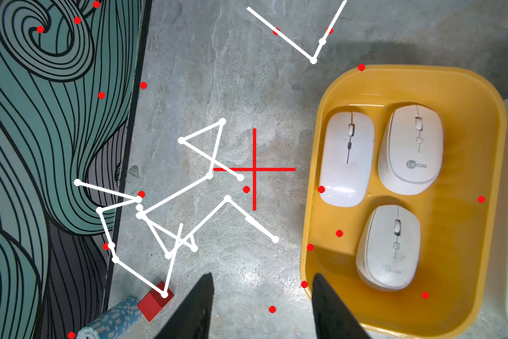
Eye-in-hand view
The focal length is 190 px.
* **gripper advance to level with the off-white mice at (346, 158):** 14.0 cm
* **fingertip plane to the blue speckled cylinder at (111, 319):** 9.5 cm
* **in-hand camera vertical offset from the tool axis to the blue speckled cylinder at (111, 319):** 21.8 cm down
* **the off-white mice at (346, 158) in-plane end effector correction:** 9.8 cm to the right, 0.2 cm up
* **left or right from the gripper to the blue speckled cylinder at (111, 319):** left
